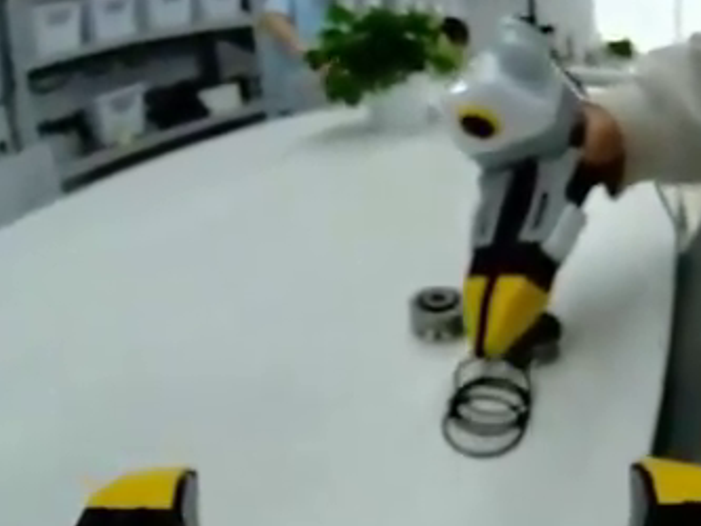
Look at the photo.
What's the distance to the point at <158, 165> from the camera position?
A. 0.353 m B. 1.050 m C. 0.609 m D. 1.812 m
B
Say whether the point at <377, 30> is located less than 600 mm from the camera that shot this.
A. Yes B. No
B
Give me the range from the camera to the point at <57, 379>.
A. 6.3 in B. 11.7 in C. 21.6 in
B
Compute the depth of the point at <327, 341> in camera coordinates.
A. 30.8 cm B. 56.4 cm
A
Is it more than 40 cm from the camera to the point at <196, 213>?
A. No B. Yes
B
